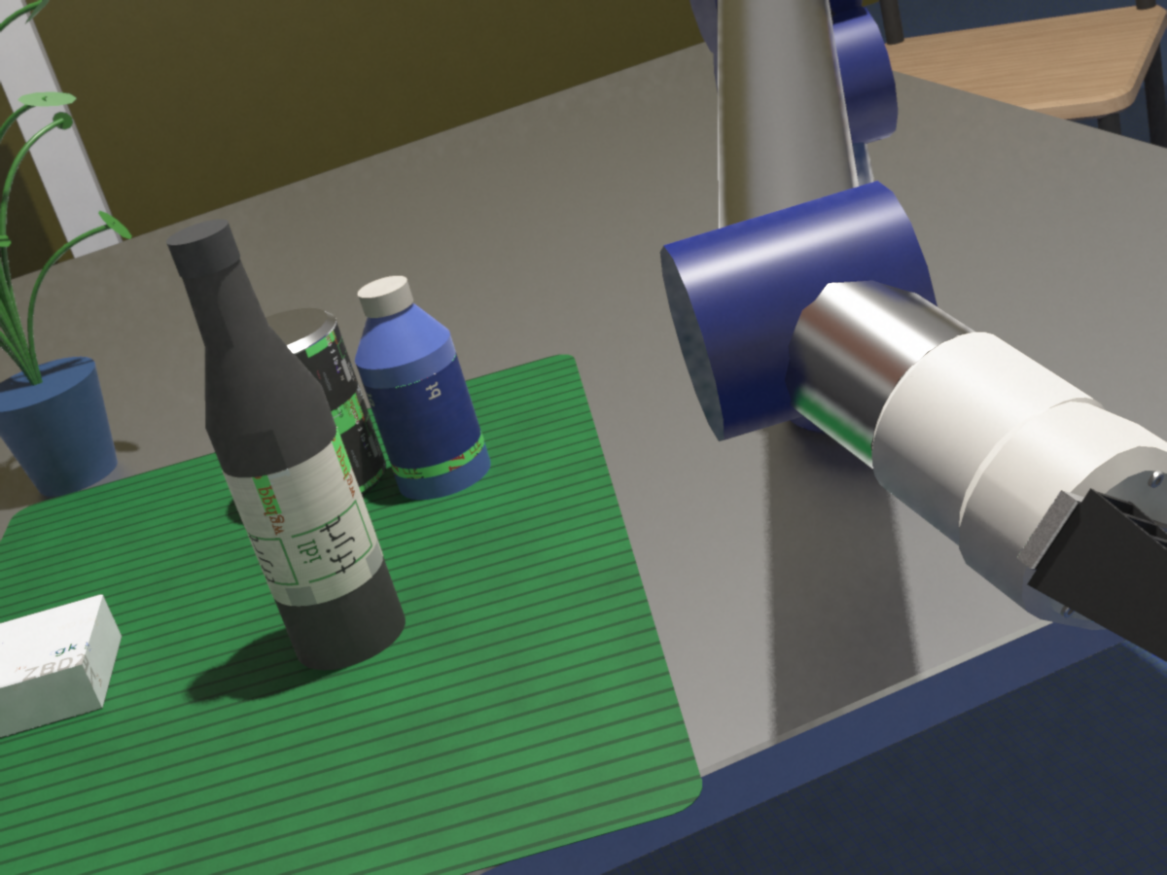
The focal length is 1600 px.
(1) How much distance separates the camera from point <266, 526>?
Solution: Estimated at 31.0 inches.
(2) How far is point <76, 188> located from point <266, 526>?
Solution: Just about 92.9 inches.
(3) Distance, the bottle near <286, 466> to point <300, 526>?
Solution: Around 1.3 inches.
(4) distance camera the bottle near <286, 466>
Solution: Close to 30.4 inches.
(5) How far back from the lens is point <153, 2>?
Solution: The camera is 161.0 inches from point <153, 2>.
